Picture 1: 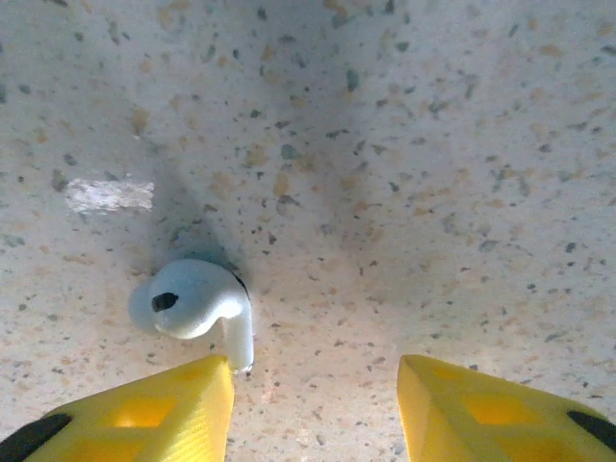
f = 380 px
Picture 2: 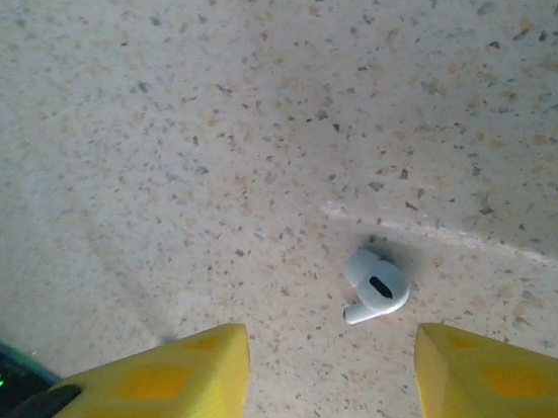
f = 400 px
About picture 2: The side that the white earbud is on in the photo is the right.
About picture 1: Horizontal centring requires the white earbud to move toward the right.
